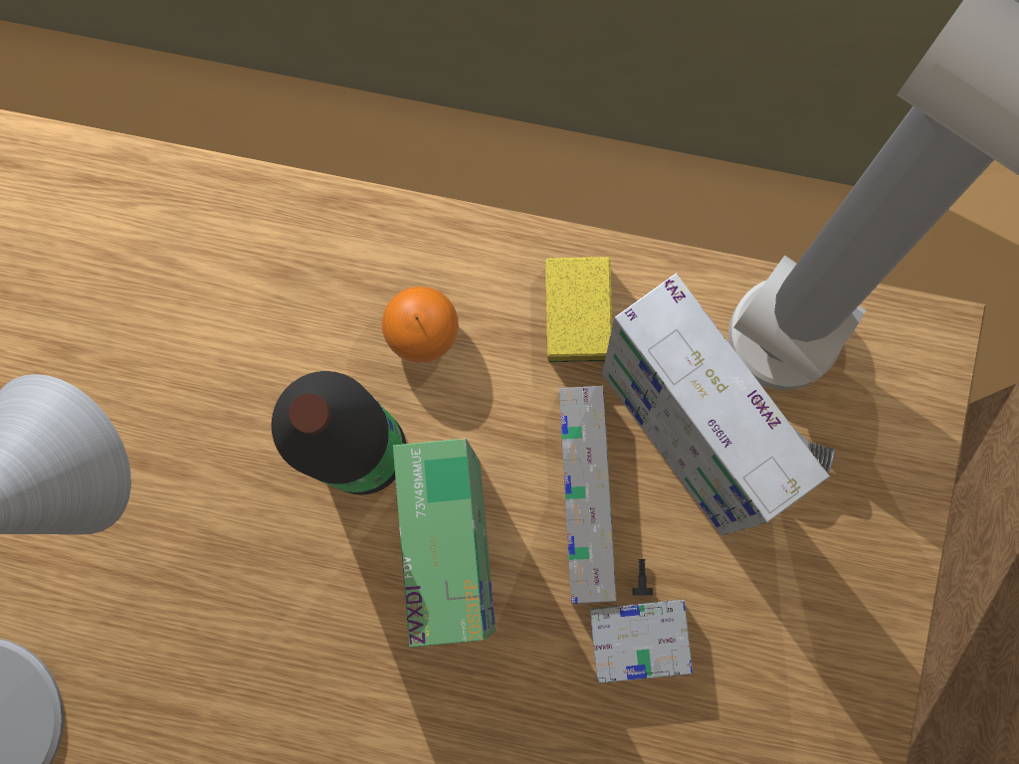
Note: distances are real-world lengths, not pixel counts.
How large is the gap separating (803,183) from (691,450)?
1053 mm

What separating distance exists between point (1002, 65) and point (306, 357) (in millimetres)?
786

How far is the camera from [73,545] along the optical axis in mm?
1421

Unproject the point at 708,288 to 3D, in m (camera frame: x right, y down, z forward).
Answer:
(0.195, -0.092, 1.436)

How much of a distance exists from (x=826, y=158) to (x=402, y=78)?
24.28 inches

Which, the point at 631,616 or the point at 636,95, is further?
the point at 636,95

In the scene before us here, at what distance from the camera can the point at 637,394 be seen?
4.230 feet

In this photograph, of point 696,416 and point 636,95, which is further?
point 636,95

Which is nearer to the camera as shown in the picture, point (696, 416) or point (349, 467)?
point (696, 416)

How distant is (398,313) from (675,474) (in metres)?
0.308

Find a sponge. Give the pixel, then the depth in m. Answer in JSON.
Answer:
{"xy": [578, 308], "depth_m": 1.399}

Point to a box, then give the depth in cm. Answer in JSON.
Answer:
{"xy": [707, 411], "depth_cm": 111.0}

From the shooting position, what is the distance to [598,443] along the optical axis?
4.532 feet

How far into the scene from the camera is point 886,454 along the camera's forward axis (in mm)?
1408

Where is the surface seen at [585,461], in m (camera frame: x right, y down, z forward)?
(0.072, 0.075, 1.379)

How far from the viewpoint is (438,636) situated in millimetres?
1170

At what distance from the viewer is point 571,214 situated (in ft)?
7.115

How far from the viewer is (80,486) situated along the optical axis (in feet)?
3.450

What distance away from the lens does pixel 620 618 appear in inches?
53.79
